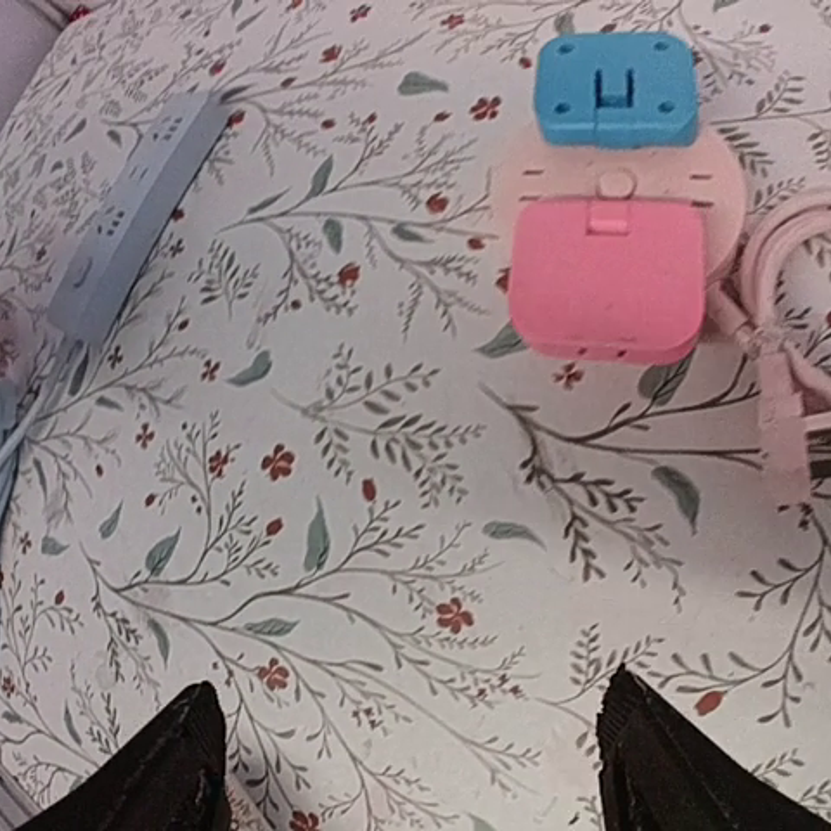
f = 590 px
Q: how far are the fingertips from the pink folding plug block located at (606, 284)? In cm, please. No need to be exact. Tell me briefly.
14 cm, roughly.

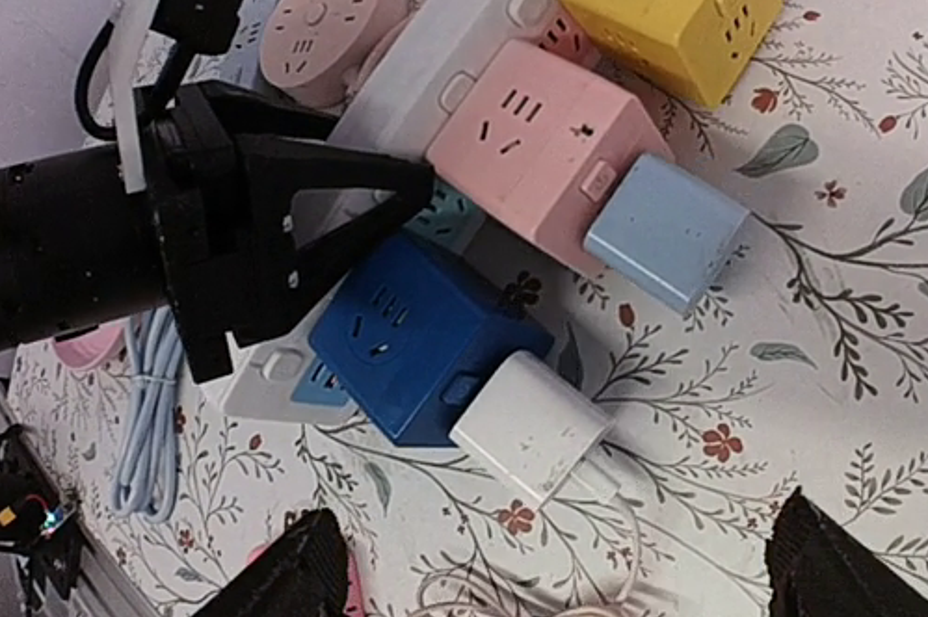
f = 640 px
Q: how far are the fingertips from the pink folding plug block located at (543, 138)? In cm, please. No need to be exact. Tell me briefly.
14 cm, roughly.

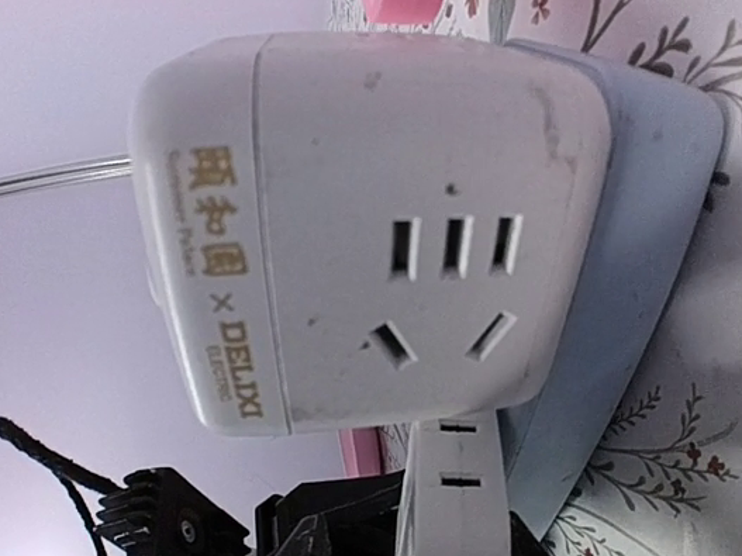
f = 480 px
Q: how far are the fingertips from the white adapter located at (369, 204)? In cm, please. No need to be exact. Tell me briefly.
7 cm, roughly.

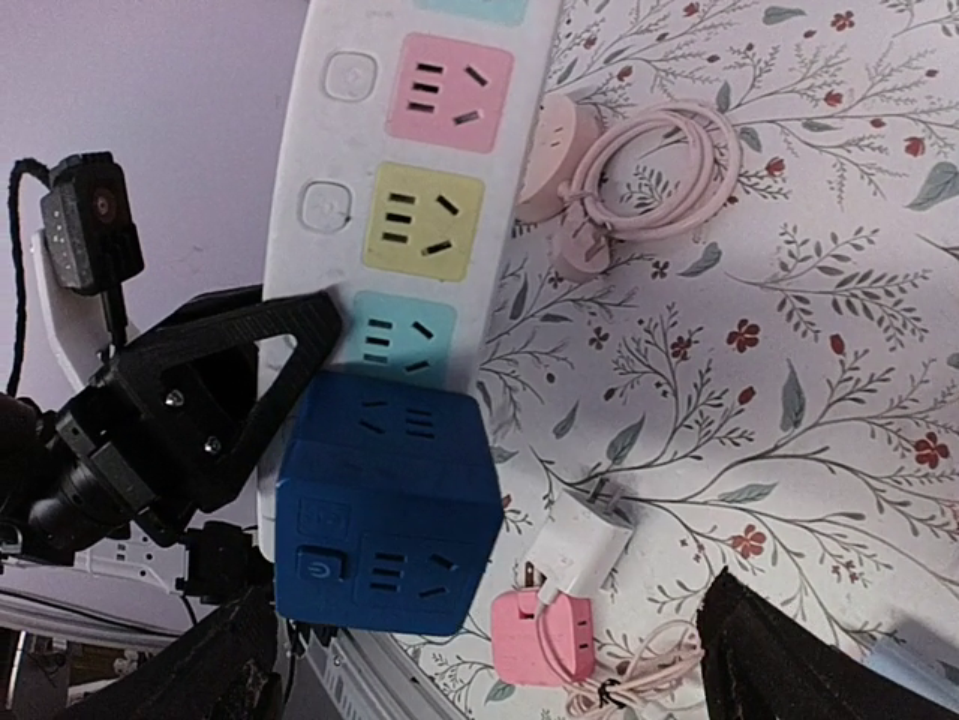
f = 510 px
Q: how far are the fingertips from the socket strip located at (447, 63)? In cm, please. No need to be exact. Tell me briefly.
15 cm, roughly.

